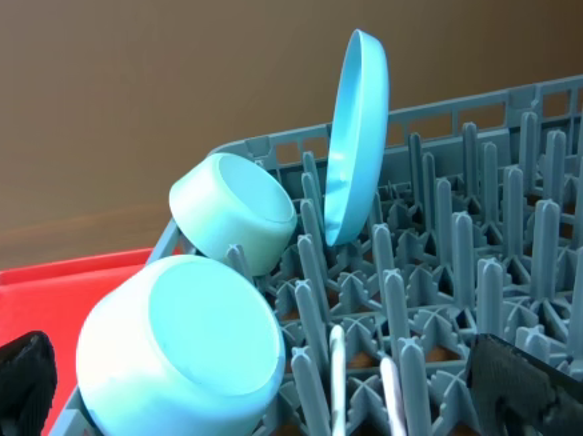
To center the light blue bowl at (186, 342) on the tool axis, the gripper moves 3.7 centimetres left and 8.2 centimetres down.
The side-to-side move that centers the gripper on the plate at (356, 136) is 6.3 centimetres right.
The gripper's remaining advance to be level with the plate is 21.0 centimetres.
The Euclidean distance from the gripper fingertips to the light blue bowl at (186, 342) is 12.7 centimetres.
